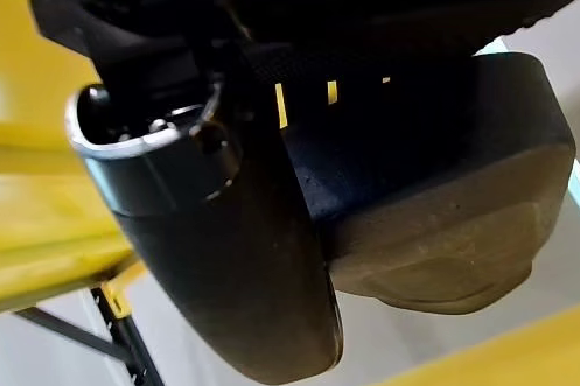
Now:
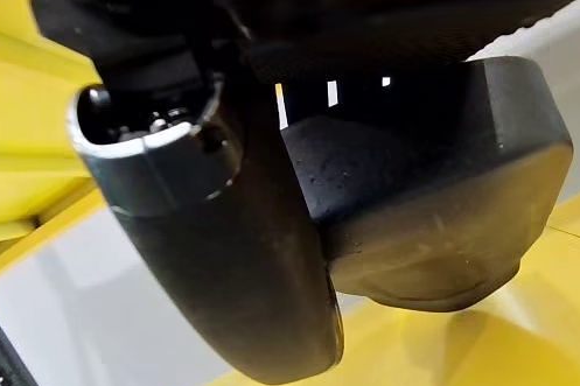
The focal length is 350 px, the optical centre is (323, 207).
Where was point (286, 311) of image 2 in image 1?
on the gripper
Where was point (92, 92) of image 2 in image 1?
on the gripper
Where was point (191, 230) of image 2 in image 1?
on the gripper
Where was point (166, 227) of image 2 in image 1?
on the gripper
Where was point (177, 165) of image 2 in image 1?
on the gripper
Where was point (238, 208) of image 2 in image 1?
on the gripper
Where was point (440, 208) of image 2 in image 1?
moved
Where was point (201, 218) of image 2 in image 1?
on the gripper
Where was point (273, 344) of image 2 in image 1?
on the gripper
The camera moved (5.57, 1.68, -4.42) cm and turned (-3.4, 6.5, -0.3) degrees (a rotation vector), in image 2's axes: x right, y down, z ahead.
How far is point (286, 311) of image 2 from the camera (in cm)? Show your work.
Same point in image 1: it moves with the camera, so can't triangulate
Estimated depth ≈ 8.2 cm
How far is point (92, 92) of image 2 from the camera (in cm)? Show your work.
Same point in image 1: it moves with the camera, so can't triangulate
Estimated depth ≈ 5.9 cm
